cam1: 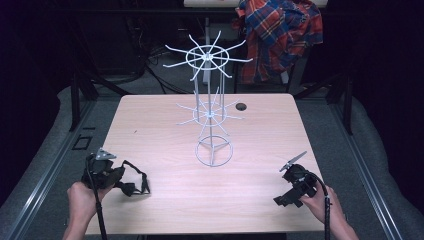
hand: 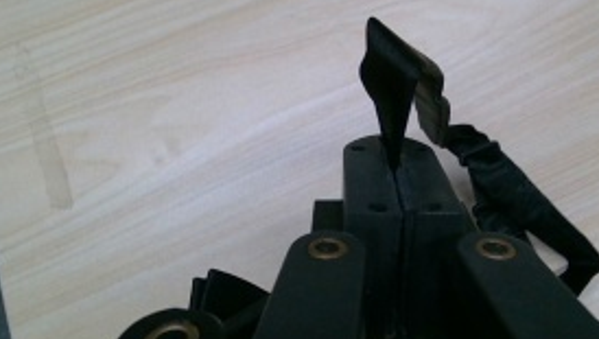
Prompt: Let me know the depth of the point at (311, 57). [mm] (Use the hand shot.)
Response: About 216 millimeters

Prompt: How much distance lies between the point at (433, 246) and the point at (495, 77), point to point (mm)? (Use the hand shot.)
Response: About 141 millimeters

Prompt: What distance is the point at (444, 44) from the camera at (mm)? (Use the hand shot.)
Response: About 209 millimeters

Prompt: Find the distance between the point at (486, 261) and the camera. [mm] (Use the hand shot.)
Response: About 72 millimeters

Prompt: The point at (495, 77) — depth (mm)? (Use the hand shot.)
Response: About 201 millimeters

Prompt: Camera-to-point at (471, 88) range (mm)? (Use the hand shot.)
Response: About 201 millimeters

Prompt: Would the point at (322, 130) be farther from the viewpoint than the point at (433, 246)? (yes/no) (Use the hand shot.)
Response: Yes

